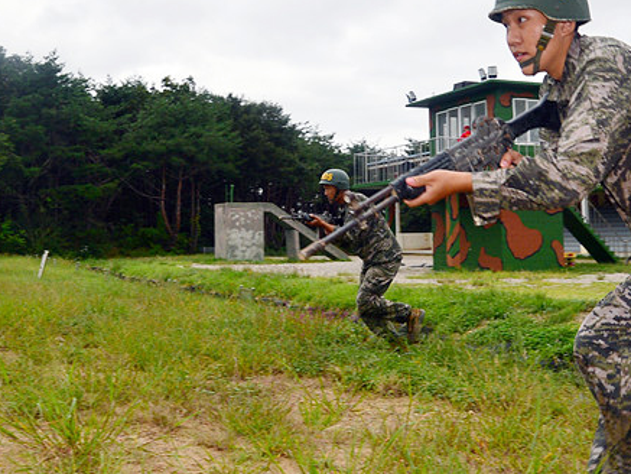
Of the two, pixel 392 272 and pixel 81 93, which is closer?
pixel 392 272

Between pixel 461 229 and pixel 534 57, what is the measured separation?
52.5ft

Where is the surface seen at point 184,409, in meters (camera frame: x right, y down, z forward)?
(-0.72, 0.95, 4.16)

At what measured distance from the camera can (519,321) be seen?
7.13 meters

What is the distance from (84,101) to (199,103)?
6151 mm

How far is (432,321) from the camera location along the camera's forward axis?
8215mm

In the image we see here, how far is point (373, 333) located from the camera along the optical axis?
285 inches

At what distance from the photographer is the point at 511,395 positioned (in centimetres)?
405

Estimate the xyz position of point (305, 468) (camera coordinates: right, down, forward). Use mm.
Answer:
(-38, 931, 2995)

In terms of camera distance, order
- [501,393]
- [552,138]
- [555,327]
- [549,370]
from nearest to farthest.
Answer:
1. [552,138]
2. [501,393]
3. [549,370]
4. [555,327]

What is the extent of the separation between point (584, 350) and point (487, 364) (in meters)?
2.85

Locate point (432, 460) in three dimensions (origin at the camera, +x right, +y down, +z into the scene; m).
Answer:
(0.48, 0.92, 3.03)

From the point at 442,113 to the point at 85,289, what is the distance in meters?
22.0

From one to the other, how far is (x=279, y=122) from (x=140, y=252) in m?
12.7

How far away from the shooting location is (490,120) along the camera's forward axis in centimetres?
297

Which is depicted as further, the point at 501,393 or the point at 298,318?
the point at 298,318

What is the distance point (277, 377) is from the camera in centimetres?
533

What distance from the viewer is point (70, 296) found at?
31.4 ft

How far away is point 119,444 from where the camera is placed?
10.9 feet

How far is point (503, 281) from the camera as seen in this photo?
13.1m

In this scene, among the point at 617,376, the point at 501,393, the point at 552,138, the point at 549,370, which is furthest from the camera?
the point at 549,370

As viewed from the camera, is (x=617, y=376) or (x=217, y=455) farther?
(x=217, y=455)

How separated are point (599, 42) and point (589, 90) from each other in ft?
0.86
